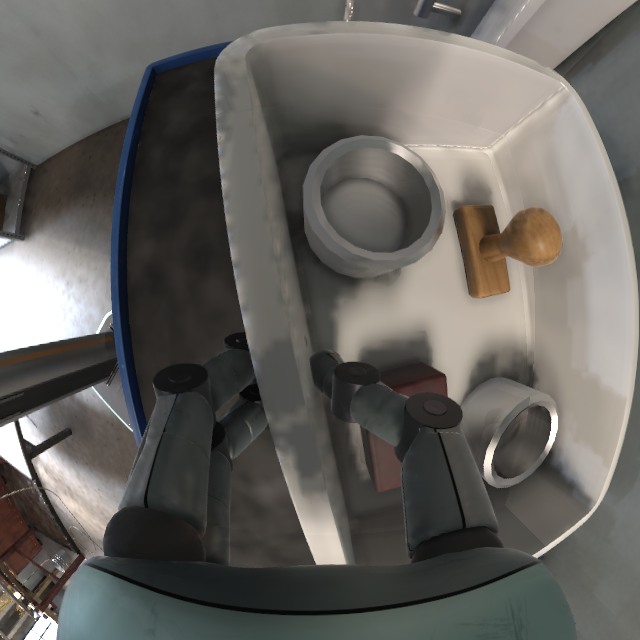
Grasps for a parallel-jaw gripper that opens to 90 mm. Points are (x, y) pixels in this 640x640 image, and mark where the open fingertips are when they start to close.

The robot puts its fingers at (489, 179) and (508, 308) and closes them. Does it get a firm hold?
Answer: Yes

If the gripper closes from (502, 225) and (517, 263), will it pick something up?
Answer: No

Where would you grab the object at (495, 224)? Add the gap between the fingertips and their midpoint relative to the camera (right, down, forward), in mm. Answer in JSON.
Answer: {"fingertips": [[509, 184], [518, 305]], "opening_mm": 71, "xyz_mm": [110, -43, 121]}

